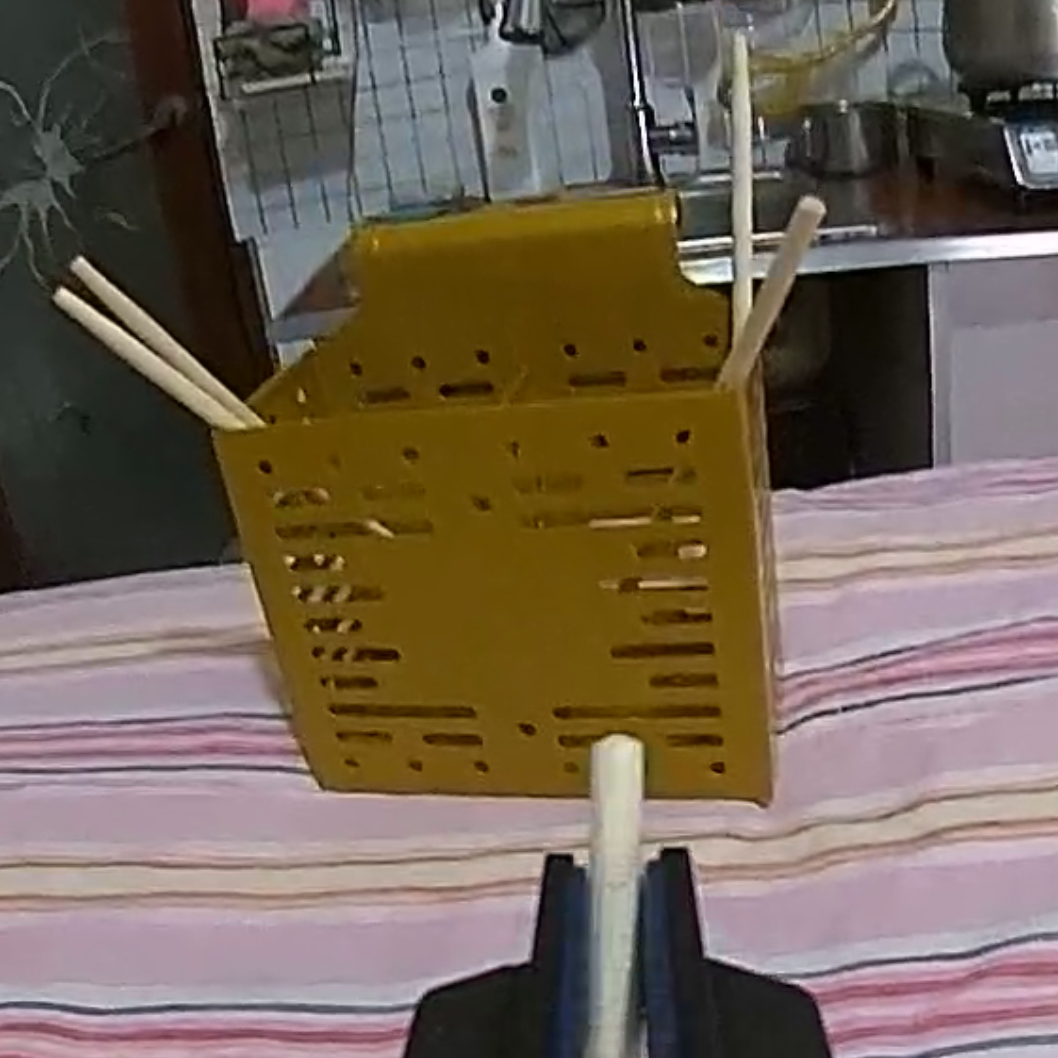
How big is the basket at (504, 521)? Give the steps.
True size ≈ 18.5 cm
Edges: (478, 212), (510, 795)
Apparent size = √((510 - 478)² + (795 - 212)²) = 584 px
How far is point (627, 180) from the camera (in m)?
1.479
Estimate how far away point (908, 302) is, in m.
1.100
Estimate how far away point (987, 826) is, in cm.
30.8
